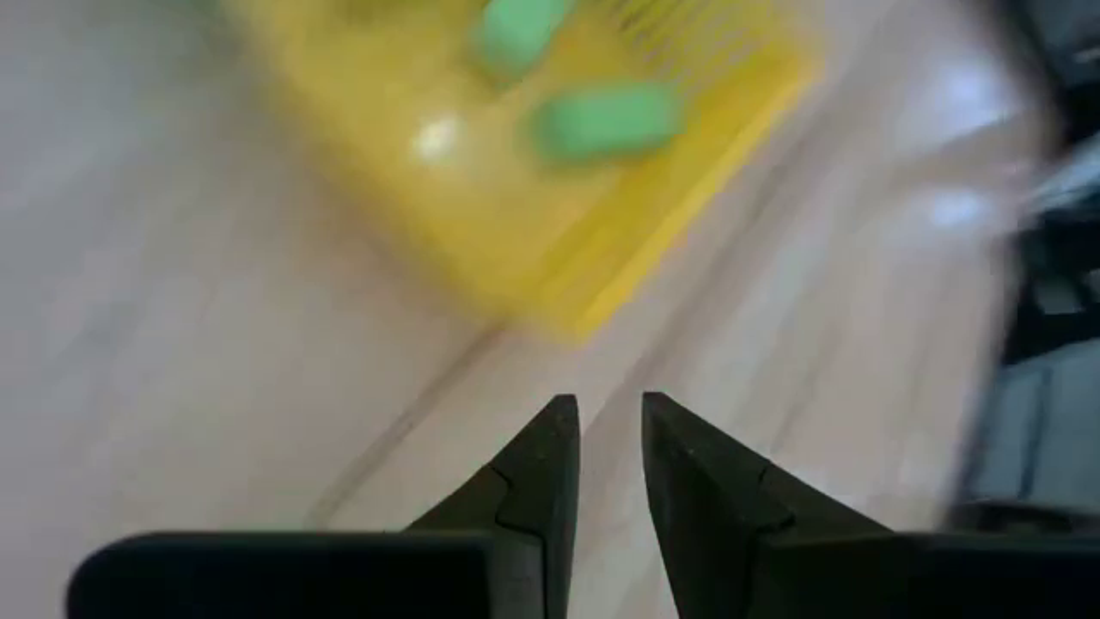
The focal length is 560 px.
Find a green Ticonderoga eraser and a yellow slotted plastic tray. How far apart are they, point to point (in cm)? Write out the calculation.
Green Ticonderoga eraser: pixel (602, 121), depth ≈ 19.1 cm
Yellow slotted plastic tray: pixel (543, 238), depth ≈ 18.5 cm
Offset in the image plane ≈ 4.6 cm
Depth offset = 19.1 - 18.5 = 0.6 cm
Straight-line distance = sqrt(offset in the image plane^2 + depth offset^2) = sqrt(4.6^2 + 0.6^2) = 4.6 cm
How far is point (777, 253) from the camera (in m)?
0.25
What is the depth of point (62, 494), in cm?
11.5
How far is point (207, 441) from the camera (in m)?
0.13
